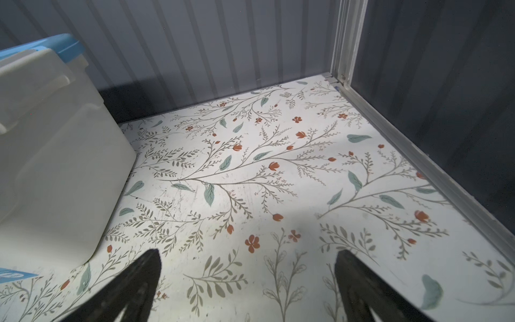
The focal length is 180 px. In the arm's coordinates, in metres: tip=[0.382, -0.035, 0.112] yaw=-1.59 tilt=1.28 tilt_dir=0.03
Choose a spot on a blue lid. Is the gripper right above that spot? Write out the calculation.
Blue lid: pixel (63, 44)
Going straight down, the gripper lands at: (264, 301)
Offset right in the picture ≈ -0.193 m
Offset up in the picture ≈ 0.197 m
Picture right, in the arm's axes = (cos(yaw), sin(yaw)) = (cos(-1.59), sin(-1.59)) = (-0.019, -1.000)
Picture up, in the arm's axes = (-sin(yaw), cos(yaw)) = (1.000, -0.019)
Move = offset right × picture right + offset up × picture up = -0.193 × (-0.019, -1.000) + 0.197 × (1.000, -0.019) = (0.201, 0.189) m
New position = tip + move = (0.382, -0.035) + (0.201, 0.189) = (0.583, 0.154) m
Distance to move = √(0.201² + 0.189²) = 0.276 m
Lined up (within 0.02 m)? 0.276 ≥ 0.02, so no
